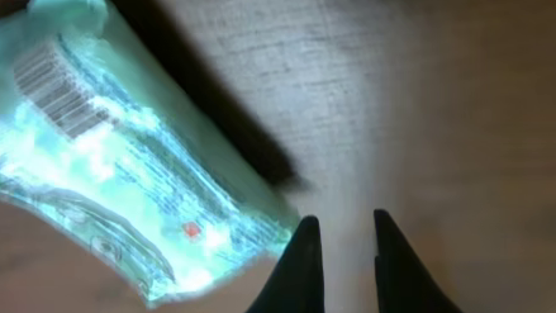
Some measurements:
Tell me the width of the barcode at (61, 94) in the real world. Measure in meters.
0.013 m
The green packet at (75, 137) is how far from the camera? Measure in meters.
0.105 m
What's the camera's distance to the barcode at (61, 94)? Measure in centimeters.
10.0 cm
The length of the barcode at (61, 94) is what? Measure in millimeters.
23 mm
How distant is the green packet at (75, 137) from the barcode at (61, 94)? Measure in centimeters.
1.2 cm
